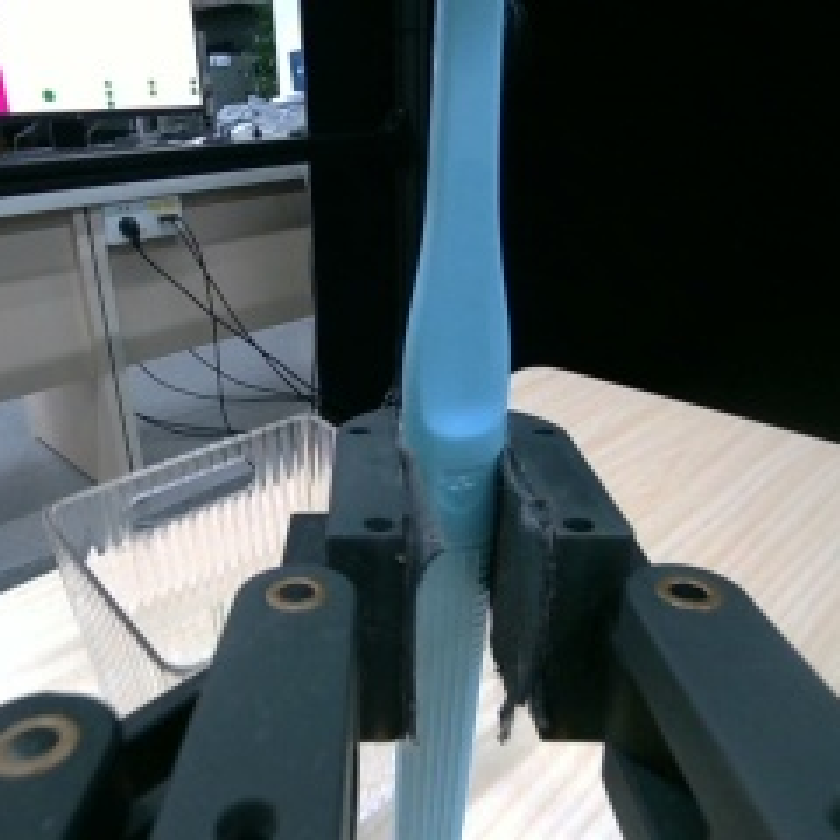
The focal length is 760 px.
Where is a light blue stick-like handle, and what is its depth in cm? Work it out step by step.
Position in the image: (453, 383)
Edges: (403, 419), (504, 420)
Apparent size = √((504 - 403)² + (420 - 419)²) = 101 px
True size ≈ 1.2 cm
Distance from the camera = focal length × true size / apparent size = 760 × 1.2 / 101 = 9.0 cm
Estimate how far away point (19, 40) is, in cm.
154.5
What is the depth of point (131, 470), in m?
1.744
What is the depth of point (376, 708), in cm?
8.0
